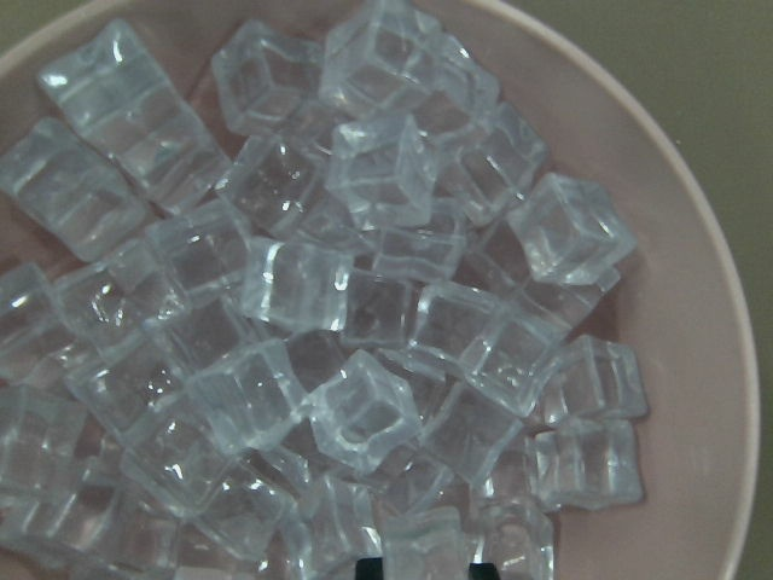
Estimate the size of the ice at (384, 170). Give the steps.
Physical span ≈ 3.1 cm
Opposite edges: (328, 175), (436, 167)
Apparent span = √((436 − 328)² + (175 − 167)²) = 108 px
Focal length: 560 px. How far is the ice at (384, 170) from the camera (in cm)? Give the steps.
Depth = focal length × physical span / apparent span = 560 × 3.1 / 108 = 16.1 cm
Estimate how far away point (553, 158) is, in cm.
16.5
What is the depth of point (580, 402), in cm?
17.2
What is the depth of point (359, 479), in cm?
16.4
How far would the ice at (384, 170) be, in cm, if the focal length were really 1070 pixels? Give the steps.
Depth = focal length × physical span / apparent span = 1070 × 3.1 / 108 = 30.7 cm
